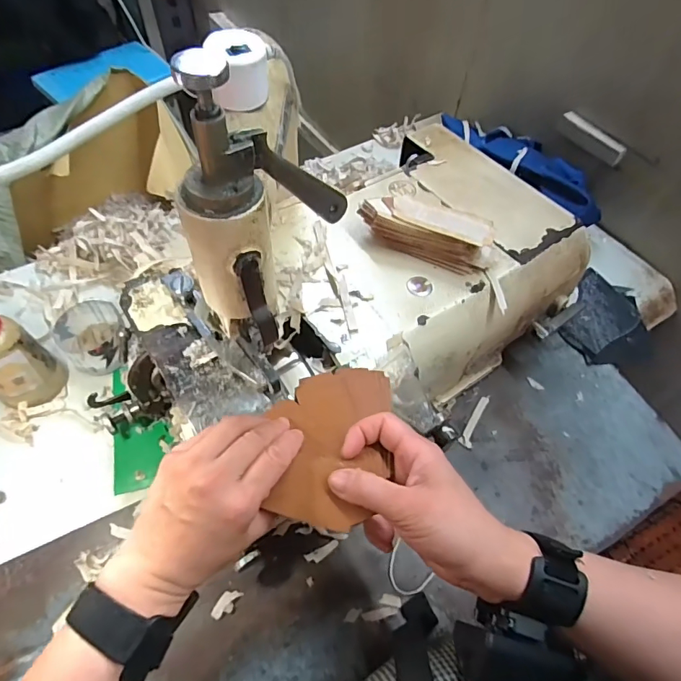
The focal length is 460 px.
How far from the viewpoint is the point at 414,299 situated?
427 mm

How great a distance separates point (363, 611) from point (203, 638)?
0.139m

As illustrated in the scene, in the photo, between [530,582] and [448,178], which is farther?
[448,178]

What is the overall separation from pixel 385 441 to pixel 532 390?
0.283m

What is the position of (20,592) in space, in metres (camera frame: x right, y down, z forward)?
(-0.276, 0.218, 0.394)

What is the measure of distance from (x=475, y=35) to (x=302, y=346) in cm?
61.4

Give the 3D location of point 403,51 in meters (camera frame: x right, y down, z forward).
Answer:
(0.115, -0.528, 0.834)

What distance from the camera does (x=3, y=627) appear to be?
14.91 inches

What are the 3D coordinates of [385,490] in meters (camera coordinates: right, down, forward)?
(0.028, 0.092, 0.279)

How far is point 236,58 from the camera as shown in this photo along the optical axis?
11.21 inches

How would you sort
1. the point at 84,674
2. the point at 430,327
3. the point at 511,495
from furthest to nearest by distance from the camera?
the point at 511,495 > the point at 430,327 > the point at 84,674

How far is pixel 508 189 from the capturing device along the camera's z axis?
0.524 meters

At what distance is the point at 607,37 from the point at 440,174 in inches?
10.51

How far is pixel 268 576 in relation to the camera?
41.6 centimetres

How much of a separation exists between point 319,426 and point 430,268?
0.659 ft

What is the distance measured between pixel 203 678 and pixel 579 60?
0.795 meters

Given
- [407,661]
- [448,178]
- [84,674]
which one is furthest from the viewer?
[448,178]

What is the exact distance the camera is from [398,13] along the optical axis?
2.629ft

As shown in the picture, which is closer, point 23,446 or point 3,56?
point 23,446

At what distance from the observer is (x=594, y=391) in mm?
535

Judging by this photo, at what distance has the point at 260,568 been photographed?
0.419 metres

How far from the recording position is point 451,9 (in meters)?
0.720

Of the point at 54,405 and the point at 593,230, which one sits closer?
the point at 54,405
